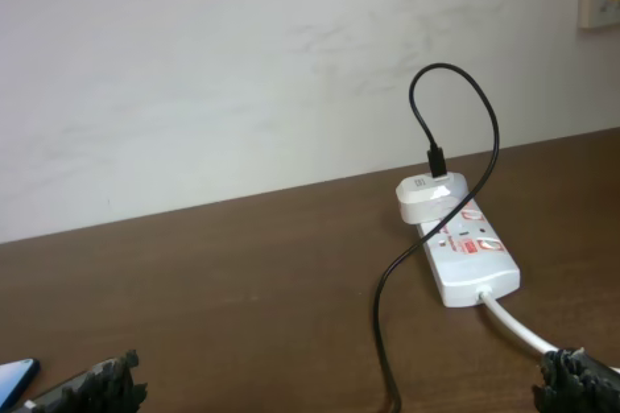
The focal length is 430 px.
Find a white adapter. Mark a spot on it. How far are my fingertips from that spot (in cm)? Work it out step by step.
Where the fingertips would meet: pixel (340, 384), depth: about 9.5 cm
White adapter: pixel (432, 195), depth: about 41.2 cm
Ahead = object depth - fingertip depth = 41.2 - 9.5 = 31.7 cm
Right of the fingertips: about 8.7 cm
Down from the fingertips: about -6.5 cm
Straight-line distance = sqrt(ahead^2 + right^2 + down^2) = sqrt(31.7^2 + 8.7^2 + (-6.5)^2) = 33.5 cm
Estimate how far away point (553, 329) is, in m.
0.31
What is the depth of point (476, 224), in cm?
40.2
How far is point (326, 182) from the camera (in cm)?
62.2
